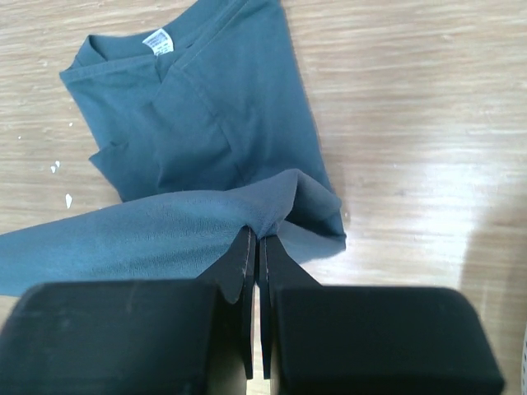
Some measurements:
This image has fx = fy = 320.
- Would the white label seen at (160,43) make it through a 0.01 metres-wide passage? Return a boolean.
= False
